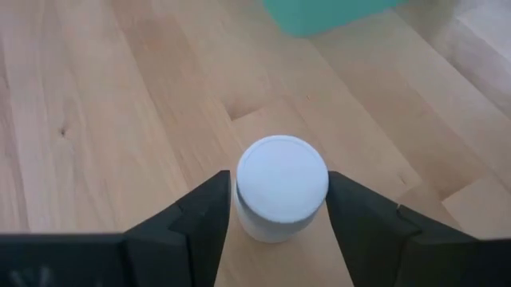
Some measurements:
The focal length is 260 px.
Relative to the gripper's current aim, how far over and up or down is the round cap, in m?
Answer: right: 0.000 meters, up: 0.010 meters
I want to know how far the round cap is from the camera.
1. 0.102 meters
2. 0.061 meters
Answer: 1. 0.102 meters
